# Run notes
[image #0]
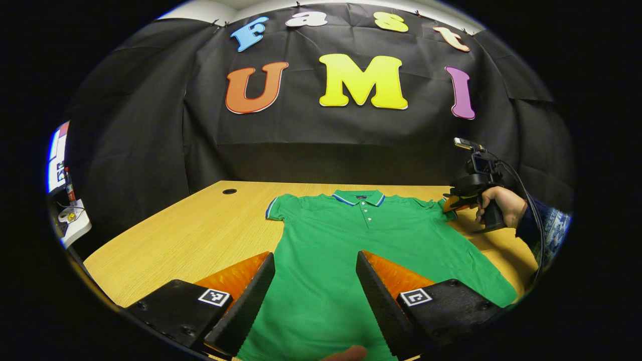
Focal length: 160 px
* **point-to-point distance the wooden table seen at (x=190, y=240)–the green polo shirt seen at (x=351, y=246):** 32.6 centimetres.
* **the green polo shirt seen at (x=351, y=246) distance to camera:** 26.5 centimetres.
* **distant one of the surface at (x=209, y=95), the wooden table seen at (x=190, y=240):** The surface at (x=209, y=95).
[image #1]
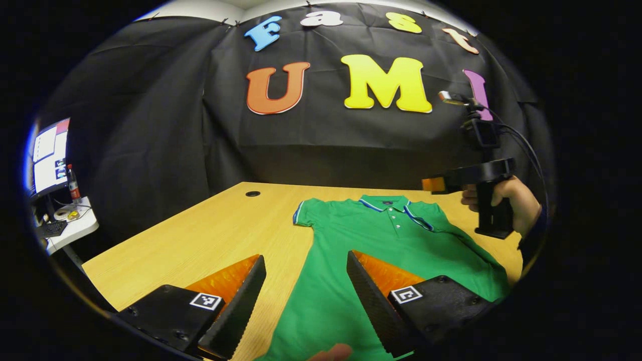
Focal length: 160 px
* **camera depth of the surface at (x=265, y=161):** 62.3 centimetres.
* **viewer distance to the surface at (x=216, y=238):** 27.2 centimetres.
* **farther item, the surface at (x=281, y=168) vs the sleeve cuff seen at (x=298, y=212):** The surface at (x=281, y=168).
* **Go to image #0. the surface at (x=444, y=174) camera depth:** 54.6 centimetres.
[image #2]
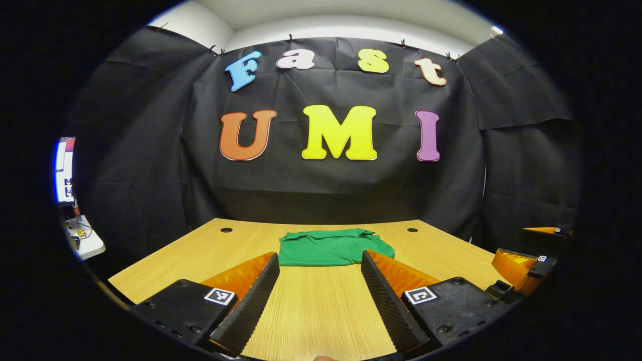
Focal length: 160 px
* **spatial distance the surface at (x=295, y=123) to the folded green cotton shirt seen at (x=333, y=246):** 59.9 centimetres.
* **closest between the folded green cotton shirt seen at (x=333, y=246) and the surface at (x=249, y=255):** The surface at (x=249, y=255).
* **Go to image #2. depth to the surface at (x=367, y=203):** 70.5 centimetres.
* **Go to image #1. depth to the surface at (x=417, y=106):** 44.0 centimetres.
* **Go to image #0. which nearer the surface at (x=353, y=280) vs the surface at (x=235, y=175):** The surface at (x=353, y=280).
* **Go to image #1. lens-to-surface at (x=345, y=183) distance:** 58.8 centimetres.
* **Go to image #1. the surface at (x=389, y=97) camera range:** 46.0 centimetres.
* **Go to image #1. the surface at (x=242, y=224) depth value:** 33.6 centimetres.
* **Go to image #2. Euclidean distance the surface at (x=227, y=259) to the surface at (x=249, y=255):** 7.0 centimetres.
